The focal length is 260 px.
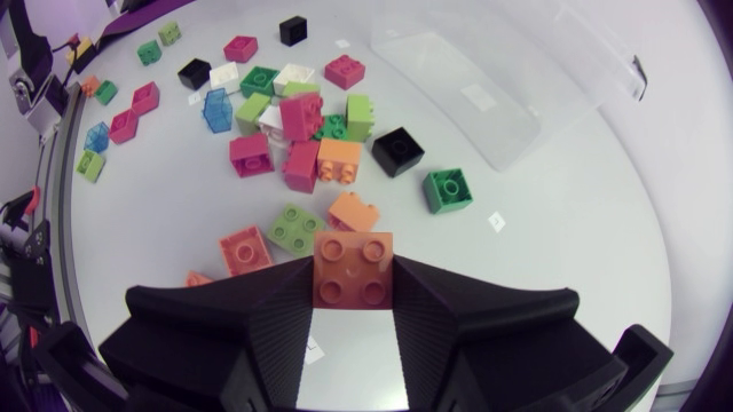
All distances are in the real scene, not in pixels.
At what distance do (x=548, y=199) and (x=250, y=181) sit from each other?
0.309m

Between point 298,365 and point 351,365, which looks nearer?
point 298,365

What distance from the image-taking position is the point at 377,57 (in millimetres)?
296

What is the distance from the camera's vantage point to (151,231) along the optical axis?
18.0 cm

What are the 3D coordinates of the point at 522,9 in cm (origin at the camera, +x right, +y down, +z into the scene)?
(10.9, -12.0, 11.2)

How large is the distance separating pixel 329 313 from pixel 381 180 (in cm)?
11.7

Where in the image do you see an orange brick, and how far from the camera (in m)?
(353, 271), 0.097 m

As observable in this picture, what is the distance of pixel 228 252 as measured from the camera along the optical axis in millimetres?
166

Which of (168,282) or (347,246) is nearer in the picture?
(347,246)

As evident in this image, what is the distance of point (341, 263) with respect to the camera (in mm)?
98

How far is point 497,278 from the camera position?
0.642 feet

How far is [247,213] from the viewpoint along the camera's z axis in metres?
0.199

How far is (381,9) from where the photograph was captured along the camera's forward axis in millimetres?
233

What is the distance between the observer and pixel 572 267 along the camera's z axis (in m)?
0.205

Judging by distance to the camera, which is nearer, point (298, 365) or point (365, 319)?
point (298, 365)

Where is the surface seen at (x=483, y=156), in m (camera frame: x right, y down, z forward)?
(0.133, -0.038, 0.246)

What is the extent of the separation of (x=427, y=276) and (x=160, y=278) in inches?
8.39

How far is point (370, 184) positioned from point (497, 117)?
0.131 meters
